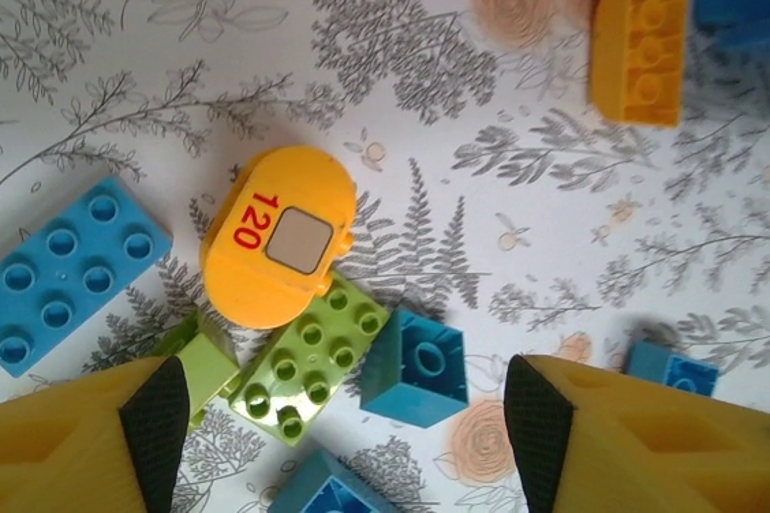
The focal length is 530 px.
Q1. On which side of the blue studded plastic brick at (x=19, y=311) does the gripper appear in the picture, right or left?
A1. Right

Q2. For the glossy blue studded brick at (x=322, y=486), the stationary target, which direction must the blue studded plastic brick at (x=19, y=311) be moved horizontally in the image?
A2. Right

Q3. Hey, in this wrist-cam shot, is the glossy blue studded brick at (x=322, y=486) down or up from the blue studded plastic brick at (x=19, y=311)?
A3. Down

